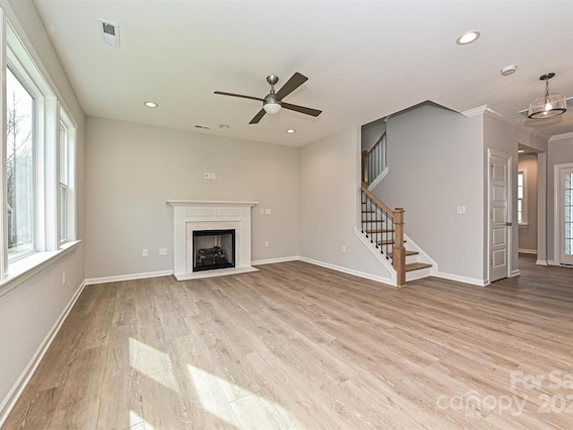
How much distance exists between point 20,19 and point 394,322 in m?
4.00

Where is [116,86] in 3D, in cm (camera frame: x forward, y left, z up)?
(349, 215, 163)

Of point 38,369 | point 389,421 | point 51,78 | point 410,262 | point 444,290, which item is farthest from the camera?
point 410,262

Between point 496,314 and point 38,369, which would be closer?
point 38,369

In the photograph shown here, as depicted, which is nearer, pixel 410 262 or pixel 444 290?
pixel 444 290

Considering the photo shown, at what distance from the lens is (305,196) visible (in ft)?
21.2

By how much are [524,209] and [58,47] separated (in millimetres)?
10163

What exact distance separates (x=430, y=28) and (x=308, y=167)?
4.13 m

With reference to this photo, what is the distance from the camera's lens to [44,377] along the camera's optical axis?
1.96 meters

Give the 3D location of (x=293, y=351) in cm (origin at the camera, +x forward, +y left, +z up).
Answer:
(229, -6, -115)

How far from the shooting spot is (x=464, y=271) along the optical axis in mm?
4434

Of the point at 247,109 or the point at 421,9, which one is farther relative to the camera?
the point at 247,109

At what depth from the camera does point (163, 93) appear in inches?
145

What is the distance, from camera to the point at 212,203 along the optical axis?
17.5 feet

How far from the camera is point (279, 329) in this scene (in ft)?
8.97

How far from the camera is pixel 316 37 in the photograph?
2484mm

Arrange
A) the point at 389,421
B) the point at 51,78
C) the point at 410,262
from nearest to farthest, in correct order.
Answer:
the point at 389,421 → the point at 51,78 → the point at 410,262

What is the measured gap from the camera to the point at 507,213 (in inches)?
186

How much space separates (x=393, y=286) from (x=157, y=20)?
438 centimetres

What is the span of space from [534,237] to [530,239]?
4.3 inches

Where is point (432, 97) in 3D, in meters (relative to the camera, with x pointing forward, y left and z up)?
(3.74, -2.03, 1.63)

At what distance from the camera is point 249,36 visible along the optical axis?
8.12ft

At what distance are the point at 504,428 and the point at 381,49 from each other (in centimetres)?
304
